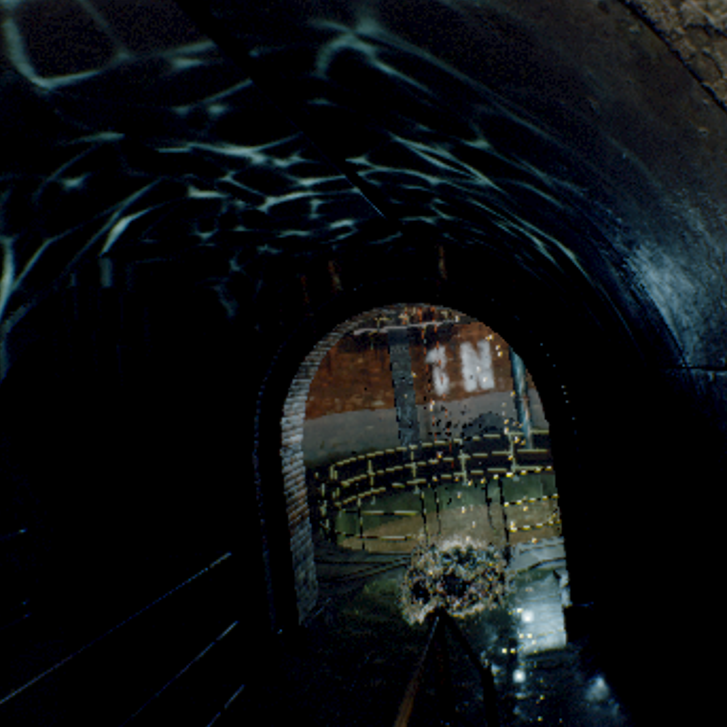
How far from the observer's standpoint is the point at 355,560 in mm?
12306

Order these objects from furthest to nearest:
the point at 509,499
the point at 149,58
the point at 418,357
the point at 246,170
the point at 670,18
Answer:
the point at 418,357 → the point at 509,499 → the point at 246,170 → the point at 149,58 → the point at 670,18

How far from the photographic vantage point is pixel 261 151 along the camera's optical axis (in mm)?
3965

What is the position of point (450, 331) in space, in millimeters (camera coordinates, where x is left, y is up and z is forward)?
(-3025, 1072, 22657)

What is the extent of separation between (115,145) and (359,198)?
1858mm

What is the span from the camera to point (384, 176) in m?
4.92

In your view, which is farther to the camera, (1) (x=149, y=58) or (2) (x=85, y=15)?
(1) (x=149, y=58)

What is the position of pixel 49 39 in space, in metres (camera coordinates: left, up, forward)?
(1.14, 1.20, 2.60)

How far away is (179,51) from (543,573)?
9151mm

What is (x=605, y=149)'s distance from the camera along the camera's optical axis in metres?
2.10

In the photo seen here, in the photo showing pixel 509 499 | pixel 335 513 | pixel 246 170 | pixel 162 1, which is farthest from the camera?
pixel 509 499

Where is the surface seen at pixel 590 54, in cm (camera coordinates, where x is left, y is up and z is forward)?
(-58, 78, 164)

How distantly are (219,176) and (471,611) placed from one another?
7282 millimetres

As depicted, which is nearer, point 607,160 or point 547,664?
point 607,160

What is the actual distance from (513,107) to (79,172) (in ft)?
8.66

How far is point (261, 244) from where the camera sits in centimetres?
648

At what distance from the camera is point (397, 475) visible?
21.2 m

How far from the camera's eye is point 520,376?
849 inches

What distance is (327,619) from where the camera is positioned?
8906mm

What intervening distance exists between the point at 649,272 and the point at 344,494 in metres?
17.6

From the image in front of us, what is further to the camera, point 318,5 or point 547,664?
point 547,664

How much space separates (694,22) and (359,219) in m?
5.15

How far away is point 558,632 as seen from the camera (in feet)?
25.6
